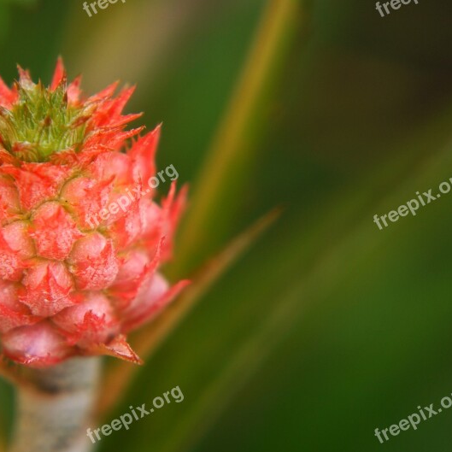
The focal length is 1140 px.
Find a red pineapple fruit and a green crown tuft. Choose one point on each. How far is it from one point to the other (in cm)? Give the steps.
Red pineapple fruit: pixel (51, 223), depth ≈ 23.0 cm
Green crown tuft: pixel (41, 123), depth ≈ 22.6 cm
Gap in the image plane ≈ 2.0 cm
Depth gap = 23.0 − 22.6 = 0.4 cm
Total distance = √(gap in the image plane² + depth gap²) = √(2.0² + 0.4²) = 2.0 cm
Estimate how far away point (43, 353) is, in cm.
24.3
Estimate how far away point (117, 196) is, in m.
0.241
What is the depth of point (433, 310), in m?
0.346
